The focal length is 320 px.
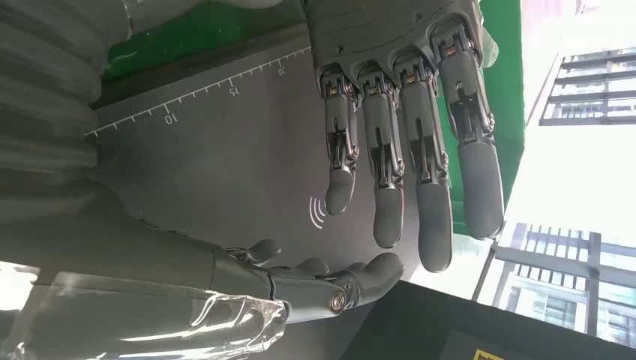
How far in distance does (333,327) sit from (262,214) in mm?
156

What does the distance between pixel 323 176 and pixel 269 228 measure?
7.5 centimetres

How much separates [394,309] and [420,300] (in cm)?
3.0

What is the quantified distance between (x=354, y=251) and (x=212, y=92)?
218 mm

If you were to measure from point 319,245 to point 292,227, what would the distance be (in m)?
0.04

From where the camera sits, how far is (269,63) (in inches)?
9.33

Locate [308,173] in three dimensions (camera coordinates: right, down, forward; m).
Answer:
(-0.007, -0.009, 0.278)

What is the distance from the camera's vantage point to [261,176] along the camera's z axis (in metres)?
0.24

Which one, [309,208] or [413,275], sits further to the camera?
[413,275]

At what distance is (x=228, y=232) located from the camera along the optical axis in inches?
8.58

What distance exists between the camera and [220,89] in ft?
0.68

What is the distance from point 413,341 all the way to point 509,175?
0.40m

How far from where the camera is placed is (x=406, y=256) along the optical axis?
0.46m

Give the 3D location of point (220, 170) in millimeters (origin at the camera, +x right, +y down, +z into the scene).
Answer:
(-63, -9, 211)

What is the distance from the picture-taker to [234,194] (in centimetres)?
22.0

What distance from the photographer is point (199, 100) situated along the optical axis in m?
0.20

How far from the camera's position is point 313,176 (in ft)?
0.93

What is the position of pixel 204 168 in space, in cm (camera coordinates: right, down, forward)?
(-7.0, -1.0, 20.1)

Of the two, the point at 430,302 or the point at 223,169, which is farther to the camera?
the point at 430,302

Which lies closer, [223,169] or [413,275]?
[223,169]

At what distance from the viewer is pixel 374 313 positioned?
36.5 centimetres
